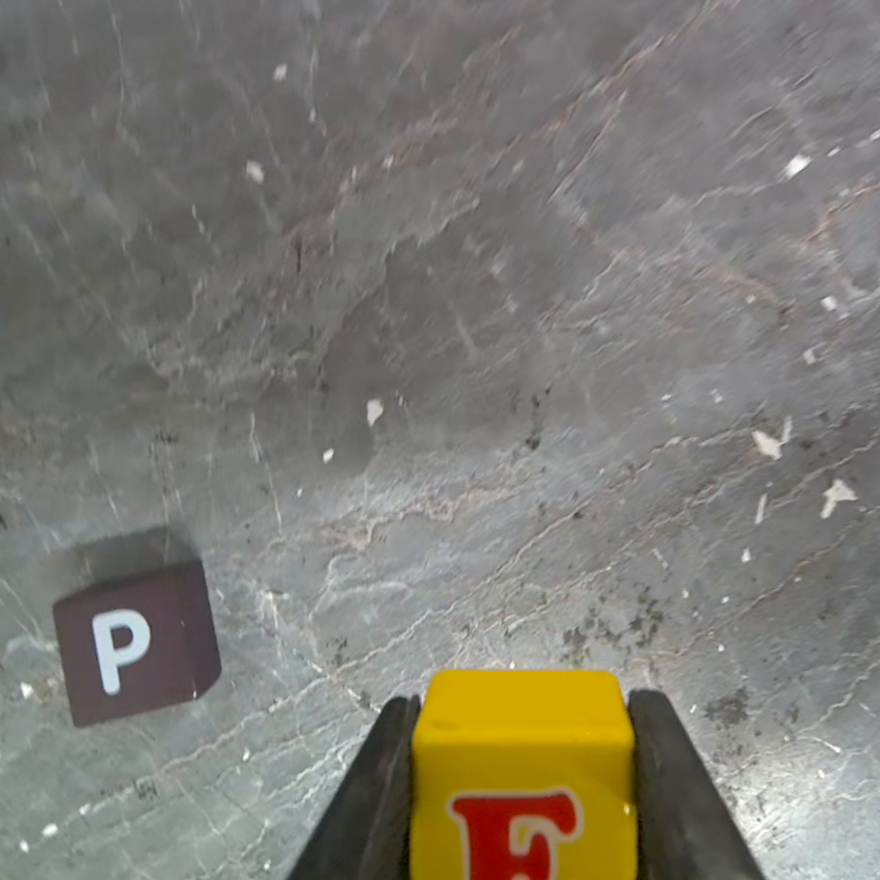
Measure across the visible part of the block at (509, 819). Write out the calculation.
Real size ≈ 2.6 cm
Edge pixels: (412, 819), (636, 821)
Size in pixels = √((636 − 412)² + (821 − 819)²) = 224 px
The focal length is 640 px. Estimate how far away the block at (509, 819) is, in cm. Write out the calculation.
Depth = focal length × real size ÷ size in pixels = 640 × 2.6 ÷ 224 = 7.4 cm
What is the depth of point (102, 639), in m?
0.153
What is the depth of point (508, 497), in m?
0.175
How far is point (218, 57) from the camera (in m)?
0.174
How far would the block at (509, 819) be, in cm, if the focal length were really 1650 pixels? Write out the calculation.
Depth = focal length × real size ÷ size in pixels = 1650 × 2.6 ÷ 224 = 19.2 cm
